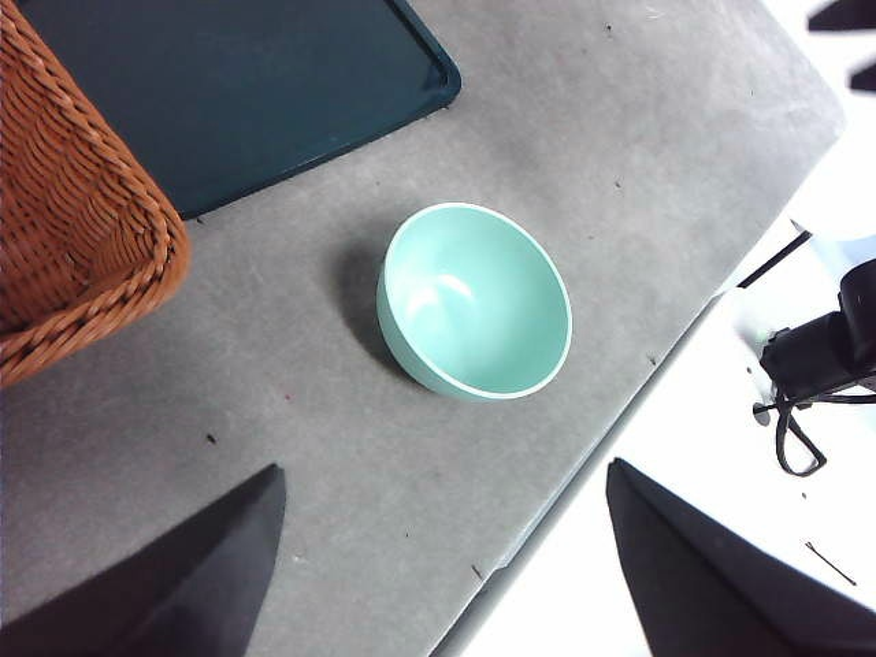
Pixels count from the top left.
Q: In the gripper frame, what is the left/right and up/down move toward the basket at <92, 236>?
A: 16.5 centimetres to the left; 1.0 centimetres up
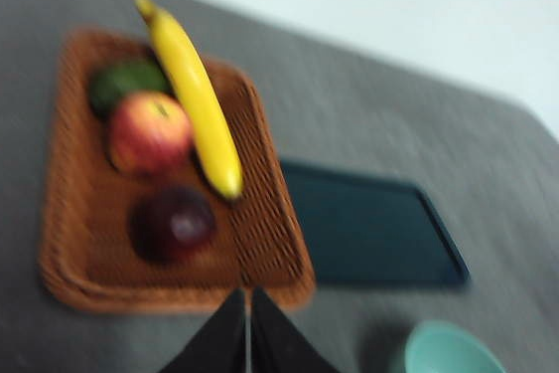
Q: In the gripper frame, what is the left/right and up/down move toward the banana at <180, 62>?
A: 6.5 centimetres to the left; 3.8 centimetres up
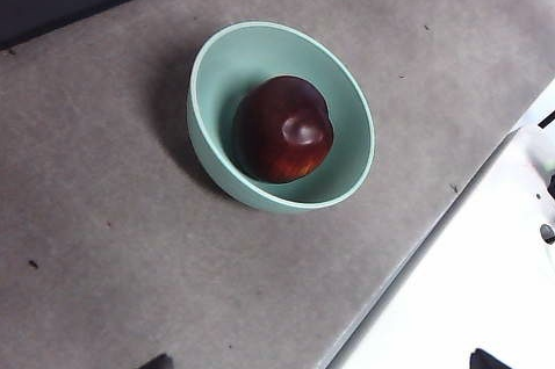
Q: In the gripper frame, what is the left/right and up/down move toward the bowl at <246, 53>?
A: 5.0 centimetres to the left; 6.4 centimetres up
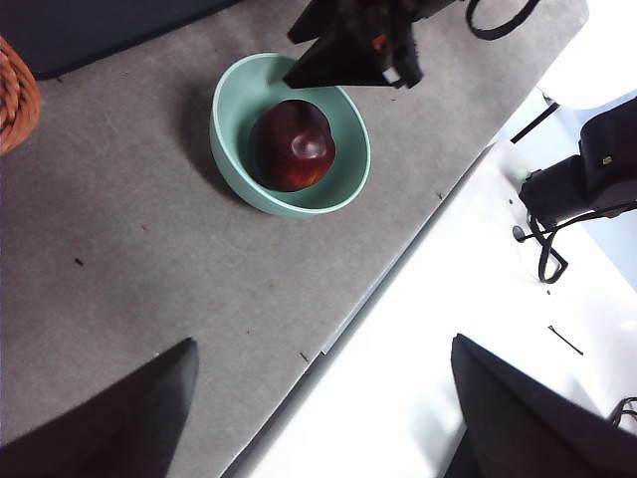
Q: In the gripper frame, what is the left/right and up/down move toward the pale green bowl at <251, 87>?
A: 5.6 centimetres to the left; 5.9 centimetres up
